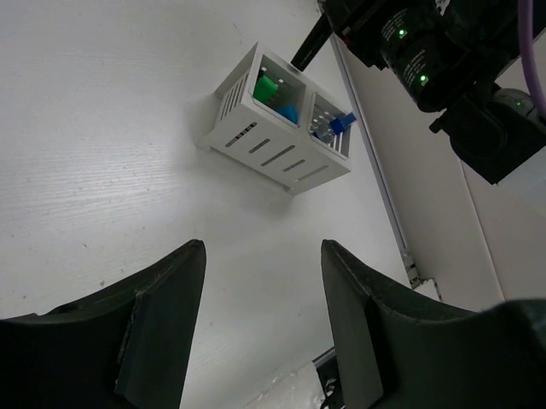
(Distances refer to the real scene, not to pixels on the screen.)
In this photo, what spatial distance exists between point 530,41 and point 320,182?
0.309 metres

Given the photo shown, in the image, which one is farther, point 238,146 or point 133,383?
point 238,146

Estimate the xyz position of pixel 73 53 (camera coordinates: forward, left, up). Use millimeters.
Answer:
(411, 251, 195)

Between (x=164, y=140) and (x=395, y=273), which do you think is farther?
(x=395, y=273)

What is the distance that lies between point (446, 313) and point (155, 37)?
1.781 feet

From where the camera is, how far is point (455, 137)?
29.0 centimetres

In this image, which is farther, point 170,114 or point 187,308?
point 170,114

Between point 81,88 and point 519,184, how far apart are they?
481mm

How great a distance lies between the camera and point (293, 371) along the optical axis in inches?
19.25

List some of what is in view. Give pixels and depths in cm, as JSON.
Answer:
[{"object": "slotted box", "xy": [277, 128], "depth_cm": 41.5}]

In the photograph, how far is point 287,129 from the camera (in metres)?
0.417

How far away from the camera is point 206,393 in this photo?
1.344 feet

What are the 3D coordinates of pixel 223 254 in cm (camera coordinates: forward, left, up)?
(46.8, 7.3, -6.3)

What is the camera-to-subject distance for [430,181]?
0.714 metres

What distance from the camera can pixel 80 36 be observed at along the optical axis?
1.382ft

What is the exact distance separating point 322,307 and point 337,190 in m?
0.222

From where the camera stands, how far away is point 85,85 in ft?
1.348

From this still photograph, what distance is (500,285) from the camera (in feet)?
2.136
